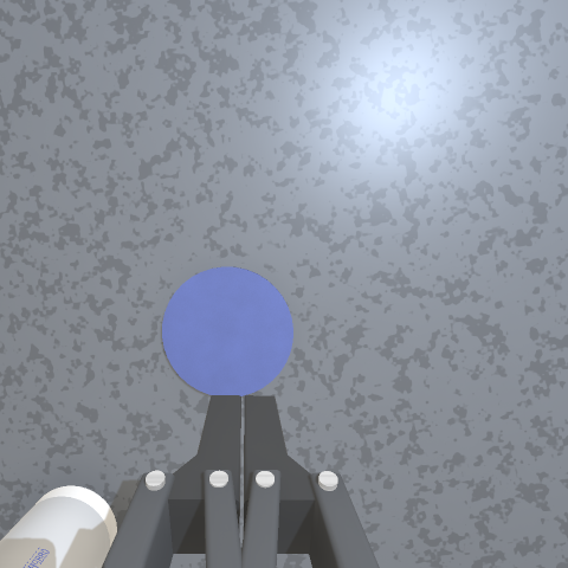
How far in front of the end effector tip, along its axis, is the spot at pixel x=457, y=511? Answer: About 110 millimeters.
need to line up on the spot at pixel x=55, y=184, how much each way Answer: 136 millimeters to the left and 27 millimeters up.
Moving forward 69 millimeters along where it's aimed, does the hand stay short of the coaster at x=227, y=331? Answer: Yes.
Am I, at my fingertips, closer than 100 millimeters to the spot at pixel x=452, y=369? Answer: No.
